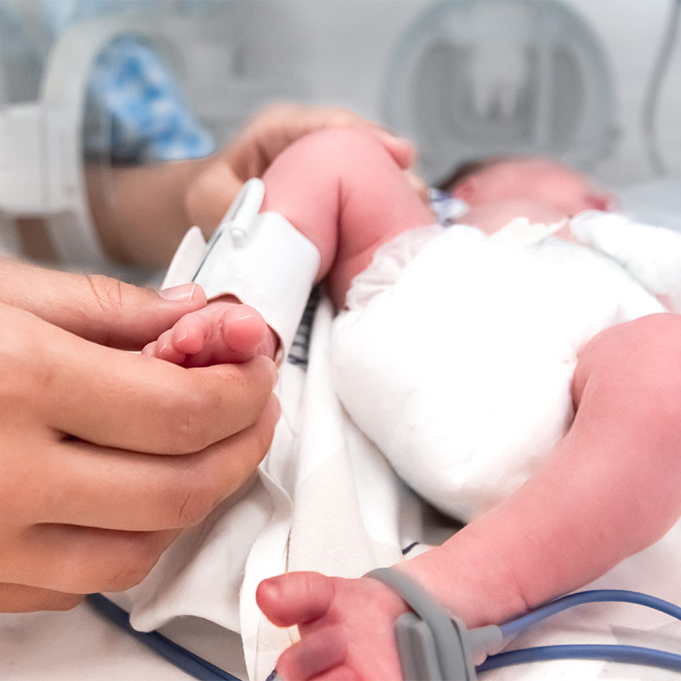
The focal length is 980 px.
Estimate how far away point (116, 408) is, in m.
0.240
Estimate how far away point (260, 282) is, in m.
0.324
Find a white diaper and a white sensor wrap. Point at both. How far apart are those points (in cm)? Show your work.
White diaper: pixel (473, 354), depth ≈ 29.8 cm
White sensor wrap: pixel (252, 261), depth ≈ 32.8 cm
Offset in the image plane ≈ 7.3 cm
Depth offset = 32.8 - 29.8 = 3.0 cm
Straight-line distance = sqrt(offset in the image plane^2 + depth offset^2) = sqrt(7.3^2 + 3.0^2) = 7.9 cm
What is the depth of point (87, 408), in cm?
23.9
